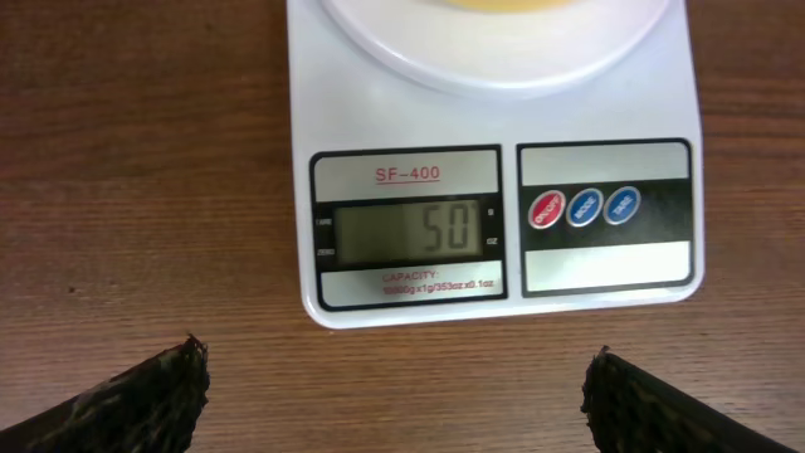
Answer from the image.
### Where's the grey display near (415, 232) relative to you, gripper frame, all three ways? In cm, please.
Right 0.5 cm / up 0.6 cm / forward 6.0 cm

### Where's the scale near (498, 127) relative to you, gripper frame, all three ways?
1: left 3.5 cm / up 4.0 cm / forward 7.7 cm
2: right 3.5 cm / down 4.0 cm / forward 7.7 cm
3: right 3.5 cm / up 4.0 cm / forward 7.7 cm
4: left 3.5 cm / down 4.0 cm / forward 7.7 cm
3

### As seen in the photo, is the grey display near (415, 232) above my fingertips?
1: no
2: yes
2

